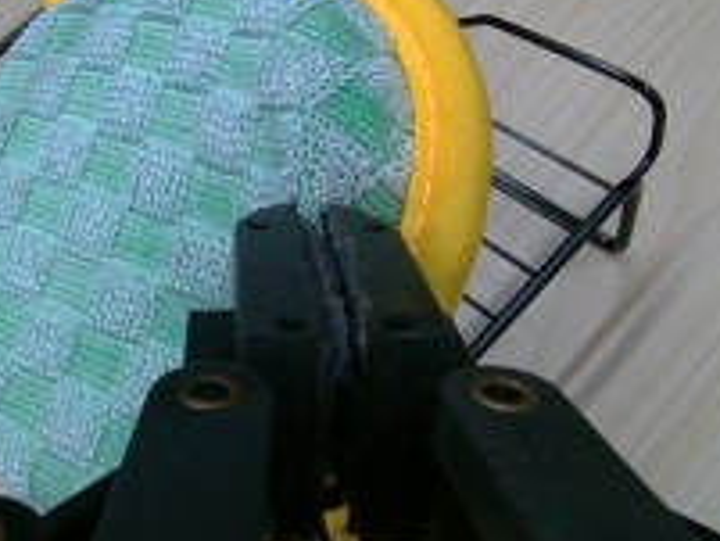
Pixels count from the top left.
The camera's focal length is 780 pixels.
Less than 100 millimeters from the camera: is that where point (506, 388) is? yes
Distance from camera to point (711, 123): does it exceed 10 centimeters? yes
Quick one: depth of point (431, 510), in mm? 81 millimeters
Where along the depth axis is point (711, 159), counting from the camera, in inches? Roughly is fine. 11 inches
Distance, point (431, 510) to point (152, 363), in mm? 53 millimeters
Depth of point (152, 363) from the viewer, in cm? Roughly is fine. 12 centimeters
